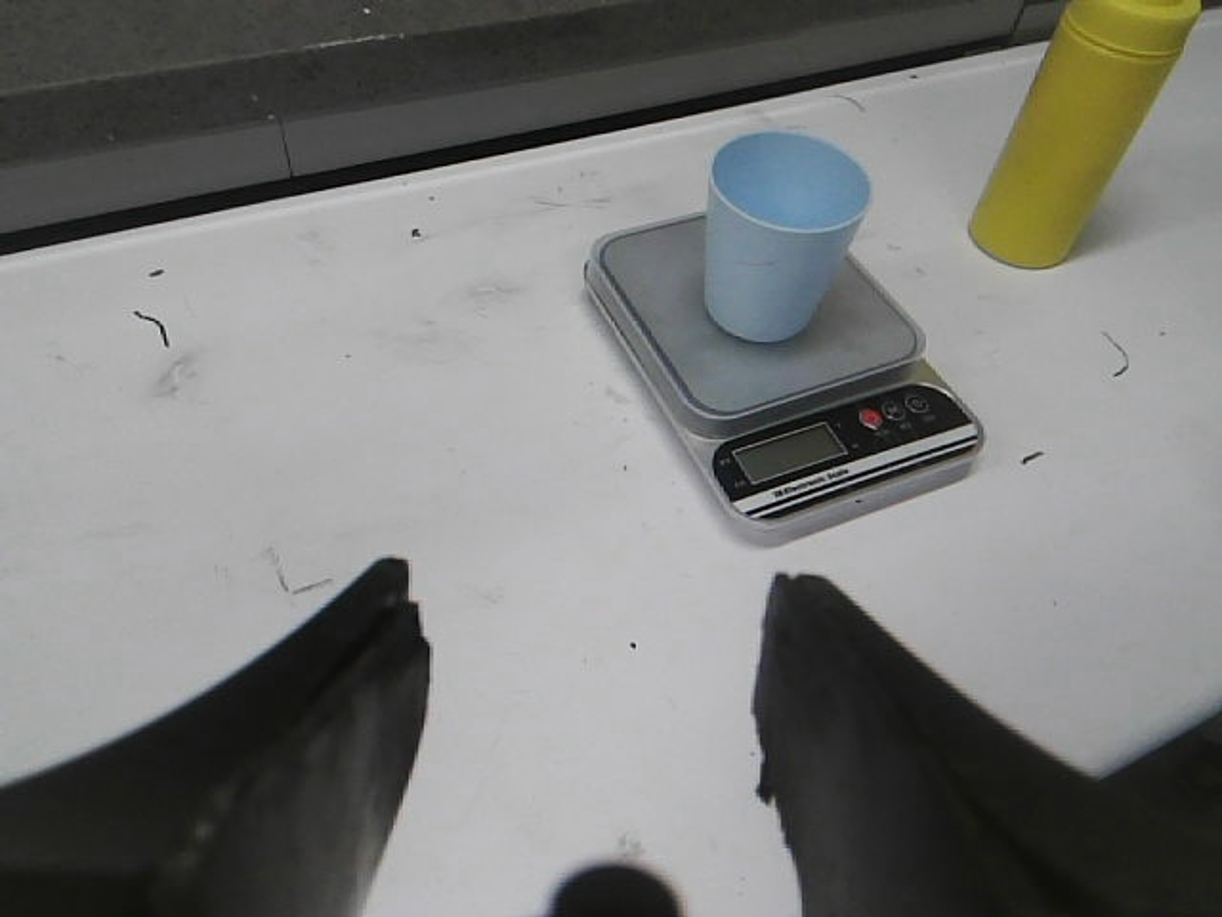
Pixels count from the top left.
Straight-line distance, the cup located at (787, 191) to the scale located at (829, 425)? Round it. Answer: roughly 12 centimeters
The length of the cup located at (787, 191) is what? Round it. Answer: I make the cup located at (787, 191) about 10 centimeters.
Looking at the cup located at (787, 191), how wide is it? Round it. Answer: Maybe 7 centimeters.
